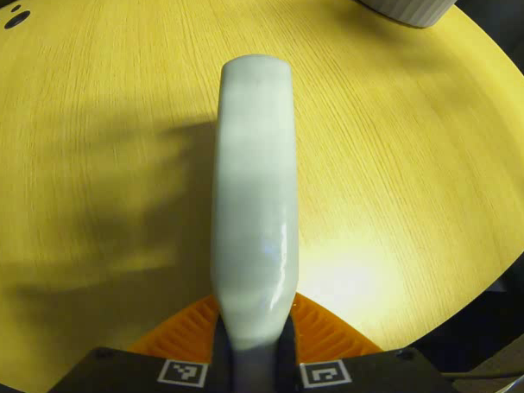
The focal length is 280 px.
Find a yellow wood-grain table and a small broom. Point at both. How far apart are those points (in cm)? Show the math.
Yellow wood-grain table: at (88, 138), depth ≈ 19.9 cm
Small broom: at (255, 189), depth ≈ 10.8 cm
Offset across the image ≈ 14.1 cm
Depth offset = 19.9 - 10.8 = 9.1 cm
Distance = √(offset across the image² + depth offset²) = √(14.1² + 9.1²) = 16.8 cm
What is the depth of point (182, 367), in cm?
6.6
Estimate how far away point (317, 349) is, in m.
0.083
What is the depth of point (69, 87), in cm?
20.9
